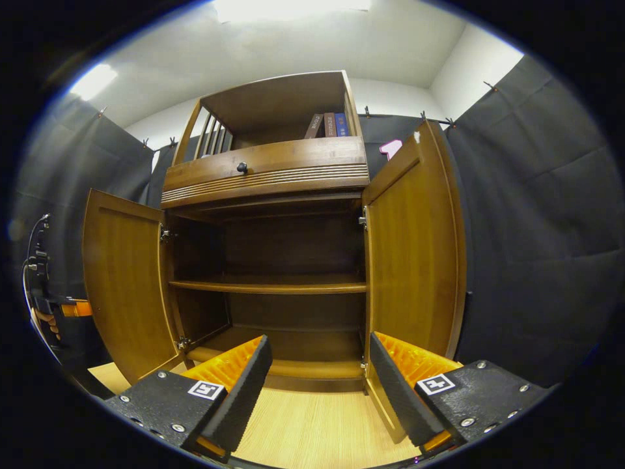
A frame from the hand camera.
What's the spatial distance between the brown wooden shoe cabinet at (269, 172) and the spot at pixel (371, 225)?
~27.0 cm
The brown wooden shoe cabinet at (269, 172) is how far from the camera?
Close to 46.5 cm.
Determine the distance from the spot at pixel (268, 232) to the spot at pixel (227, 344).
roughly 55.3 cm
